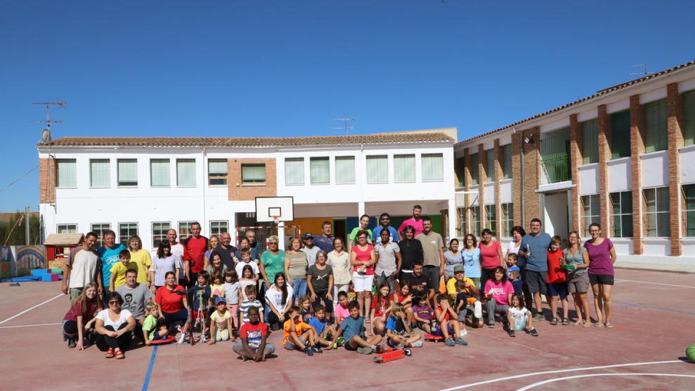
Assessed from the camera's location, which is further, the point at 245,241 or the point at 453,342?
the point at 245,241

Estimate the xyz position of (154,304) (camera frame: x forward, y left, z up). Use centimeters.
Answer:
(995, 339, -192)

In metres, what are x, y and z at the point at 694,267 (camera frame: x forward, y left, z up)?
(19.72, -12.10, -2.51)

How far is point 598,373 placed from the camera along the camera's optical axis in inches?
285

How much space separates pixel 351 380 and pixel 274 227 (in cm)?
2448

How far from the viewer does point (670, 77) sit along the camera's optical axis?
2064 centimetres

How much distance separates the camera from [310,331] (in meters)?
9.02

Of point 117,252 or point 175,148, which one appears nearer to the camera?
point 117,252

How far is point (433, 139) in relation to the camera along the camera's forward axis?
33312 millimetres

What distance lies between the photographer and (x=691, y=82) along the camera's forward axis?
65.9ft

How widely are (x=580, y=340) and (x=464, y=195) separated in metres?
27.5

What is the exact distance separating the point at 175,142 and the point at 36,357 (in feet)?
77.6

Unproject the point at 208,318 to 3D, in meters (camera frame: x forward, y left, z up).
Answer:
(10.41, 2.56, -2.27)

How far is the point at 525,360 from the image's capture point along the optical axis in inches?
319

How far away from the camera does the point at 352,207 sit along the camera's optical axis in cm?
3478

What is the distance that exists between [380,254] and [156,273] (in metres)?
4.36

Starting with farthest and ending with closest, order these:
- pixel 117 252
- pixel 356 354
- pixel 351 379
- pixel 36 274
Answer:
pixel 36 274 > pixel 117 252 > pixel 356 354 > pixel 351 379

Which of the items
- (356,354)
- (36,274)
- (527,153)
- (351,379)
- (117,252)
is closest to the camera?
(351,379)

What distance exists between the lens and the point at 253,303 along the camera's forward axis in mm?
9898

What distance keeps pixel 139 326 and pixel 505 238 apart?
2518 centimetres

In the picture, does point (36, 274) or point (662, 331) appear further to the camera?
point (36, 274)

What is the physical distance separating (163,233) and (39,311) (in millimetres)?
15722

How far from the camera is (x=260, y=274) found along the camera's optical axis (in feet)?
37.2
